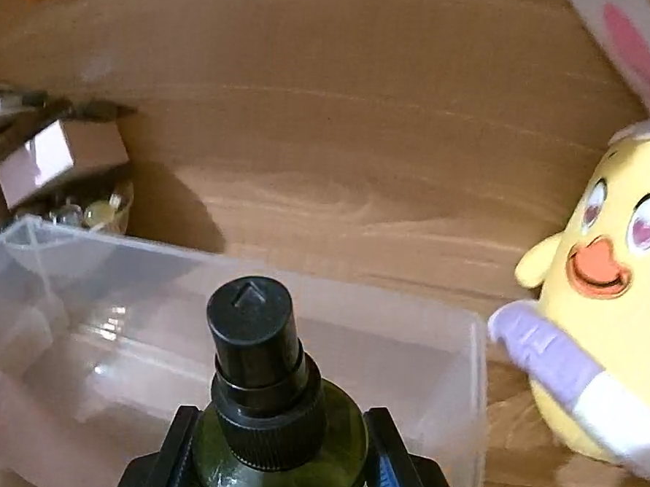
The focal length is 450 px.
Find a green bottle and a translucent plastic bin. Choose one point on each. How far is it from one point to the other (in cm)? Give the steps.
Green bottle: at (281, 439), depth ≈ 8.4 cm
Translucent plastic bin: at (95, 324), depth ≈ 27.1 cm
Offset across the image ≈ 11.9 cm
Depth offset = 27.1 - 8.4 = 18.7 cm
Total distance = √(offset across the image² + depth offset²) = √(11.9² + 18.7²) = 22.2 cm
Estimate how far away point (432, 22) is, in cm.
21.4
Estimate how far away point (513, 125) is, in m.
0.236
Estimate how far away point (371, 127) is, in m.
0.266
